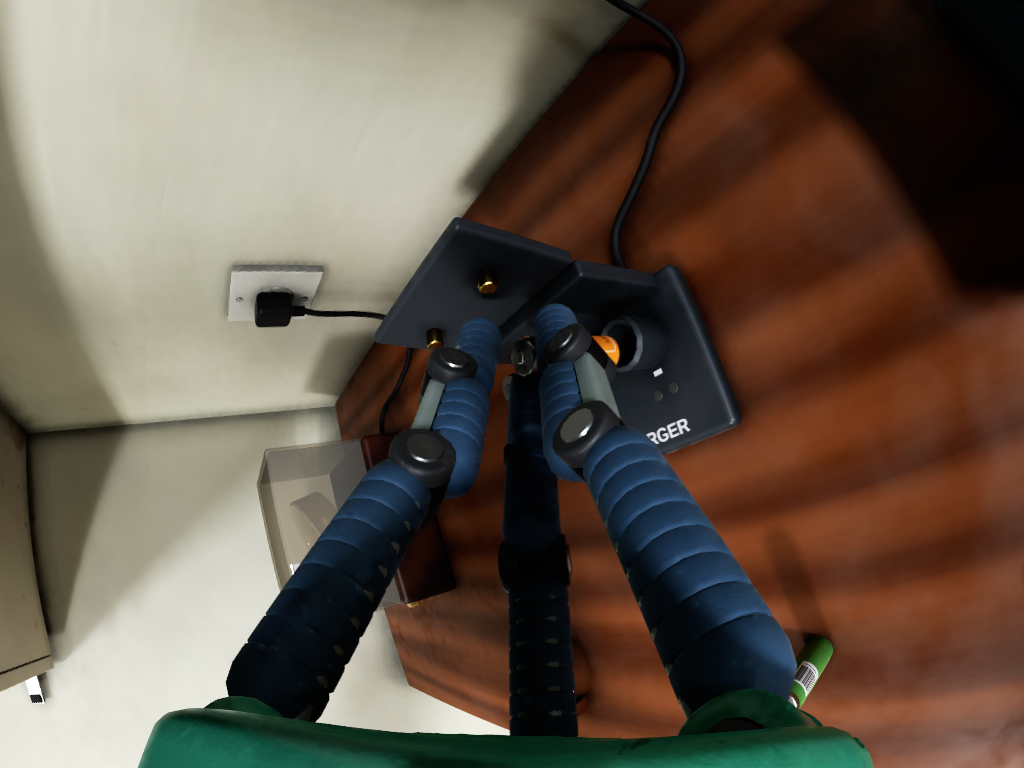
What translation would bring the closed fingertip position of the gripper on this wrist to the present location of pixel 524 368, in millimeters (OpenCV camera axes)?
(1, 2, 3)

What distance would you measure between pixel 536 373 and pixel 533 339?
12mm

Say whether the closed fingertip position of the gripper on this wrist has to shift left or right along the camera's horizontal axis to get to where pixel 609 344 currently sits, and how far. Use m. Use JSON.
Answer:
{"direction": "right", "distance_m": 0.037}

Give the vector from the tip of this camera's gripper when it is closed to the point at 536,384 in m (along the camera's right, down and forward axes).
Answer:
(0.006, 0.008, 0.005)

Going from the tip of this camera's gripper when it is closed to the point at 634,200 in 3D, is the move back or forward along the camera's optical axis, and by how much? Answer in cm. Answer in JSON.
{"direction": "forward", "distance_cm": 6.5}

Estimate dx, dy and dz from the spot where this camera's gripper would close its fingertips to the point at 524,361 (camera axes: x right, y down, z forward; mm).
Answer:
(1, -1, 3)

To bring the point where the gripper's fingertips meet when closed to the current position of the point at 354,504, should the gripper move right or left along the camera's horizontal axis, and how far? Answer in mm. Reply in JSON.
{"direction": "left", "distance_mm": 33}

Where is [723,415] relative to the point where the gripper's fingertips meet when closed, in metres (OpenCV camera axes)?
(0.091, 0.022, 0.027)

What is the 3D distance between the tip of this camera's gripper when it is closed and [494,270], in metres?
0.04

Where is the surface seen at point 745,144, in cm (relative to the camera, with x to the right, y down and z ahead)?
(11.0, -11.3, 18.0)

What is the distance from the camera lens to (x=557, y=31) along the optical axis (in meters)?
0.22

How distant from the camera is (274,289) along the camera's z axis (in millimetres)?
376

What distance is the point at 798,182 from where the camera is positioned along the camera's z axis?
163 mm

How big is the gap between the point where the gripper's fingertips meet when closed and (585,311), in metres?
0.07

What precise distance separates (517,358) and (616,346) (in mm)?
48

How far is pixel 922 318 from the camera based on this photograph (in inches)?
5.03

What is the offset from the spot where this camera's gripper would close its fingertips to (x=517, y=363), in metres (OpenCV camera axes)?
(-0.001, 0.000, 0.006)

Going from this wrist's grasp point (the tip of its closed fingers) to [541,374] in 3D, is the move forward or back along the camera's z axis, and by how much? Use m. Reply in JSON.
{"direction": "back", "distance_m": 0.027}

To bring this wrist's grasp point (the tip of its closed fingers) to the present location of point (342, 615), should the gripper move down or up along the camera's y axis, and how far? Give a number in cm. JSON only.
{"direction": "down", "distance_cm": 4.4}
